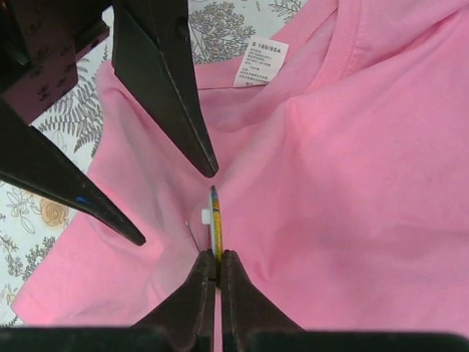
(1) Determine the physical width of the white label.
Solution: About 3.0 centimetres
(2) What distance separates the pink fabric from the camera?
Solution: About 26.9 centimetres
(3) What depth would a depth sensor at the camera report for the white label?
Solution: About 29.4 centimetres
